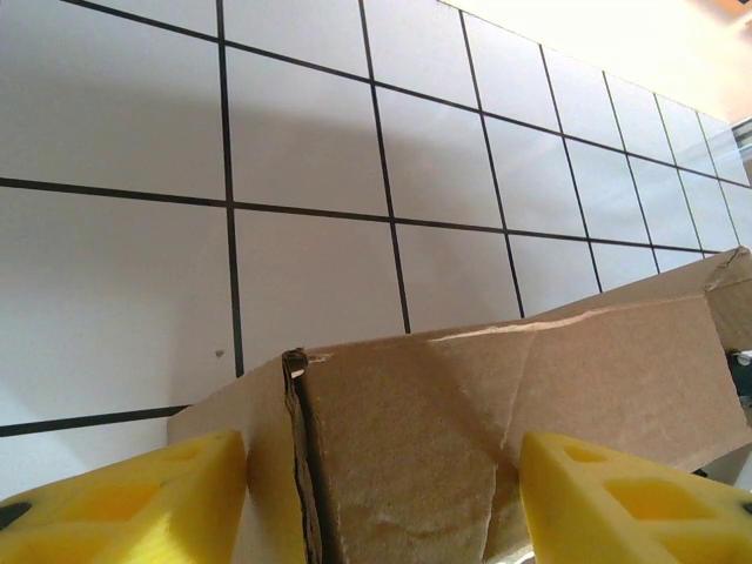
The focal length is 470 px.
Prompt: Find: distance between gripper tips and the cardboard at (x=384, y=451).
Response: The gap is 0.016 m.

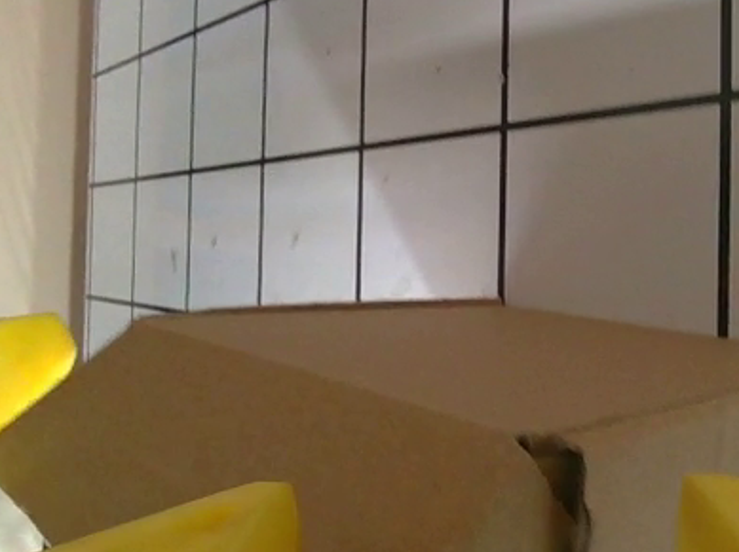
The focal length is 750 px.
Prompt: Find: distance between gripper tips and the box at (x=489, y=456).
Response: The gap is 0.013 m.

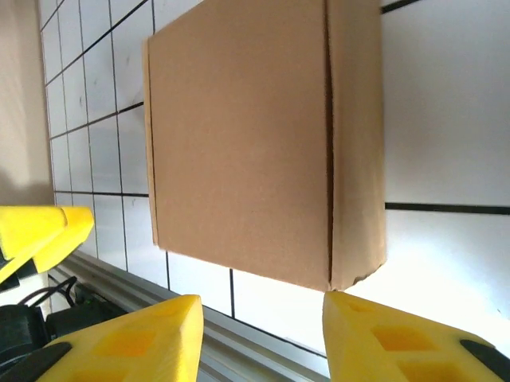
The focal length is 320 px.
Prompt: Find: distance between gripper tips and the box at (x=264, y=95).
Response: The gap is 0.102 m.

